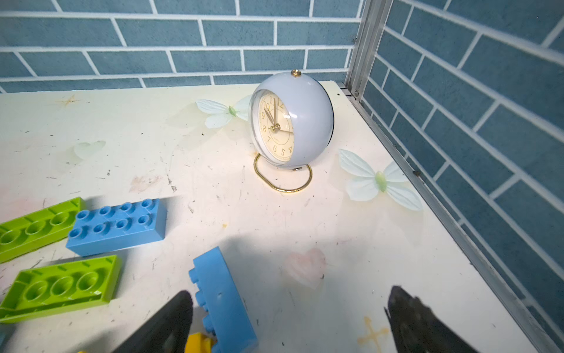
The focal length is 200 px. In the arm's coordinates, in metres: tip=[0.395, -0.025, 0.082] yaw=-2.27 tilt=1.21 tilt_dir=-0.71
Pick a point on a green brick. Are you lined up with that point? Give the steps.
Green brick: pixel (73, 286)
Where the gripper would land if lowered straight down: (280, 326)
Error right in the picture ≈ -0.155 m
Error up in the picture ≈ 0.021 m
Picture right, in the arm's axes = (cos(yaw), sin(yaw)) = (cos(-2.27), sin(-2.27)) = (-0.644, -0.765)
Picture up, in the arm's axes = (-sin(yaw), cos(yaw)) = (0.765, -0.644)
Move = error right × picture right + error up × picture up = -0.155 × (-0.644, -0.765) + 0.021 × (0.765, -0.644) = (0.116, 0.105) m
Goal = tip + move = (0.395, -0.025) + (0.116, 0.105) = (0.511, 0.080) m
Distance to move = √(0.116² + 0.105²) = 0.156 m
Lined up (within 0.02 m)? 0.156 ≥ 0.02, so no
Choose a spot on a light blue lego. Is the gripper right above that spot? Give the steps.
Light blue lego: pixel (114, 228)
Where the gripper would land if lowered straight down: (280, 326)
Error right in the picture ≈ -0.144 m
Error up in the picture ≈ 0.062 m
Picture right, in the arm's axes = (cos(yaw), sin(yaw)) = (cos(-2.27), sin(-2.27)) = (-0.644, -0.765)
Picture up, in the arm's axes = (-sin(yaw), cos(yaw)) = (0.765, -0.644)
Move = error right × picture right + error up × picture up = -0.144 × (-0.644, -0.765) + 0.062 × (0.765, -0.644) = (0.140, 0.070) m
Goal = tip + move = (0.395, -0.025) + (0.140, 0.070) = (0.535, 0.045) m
Distance to move = √(0.140² + 0.070²) = 0.157 m
Lined up (within 0.02 m)? 0.157 ≥ 0.02, so no
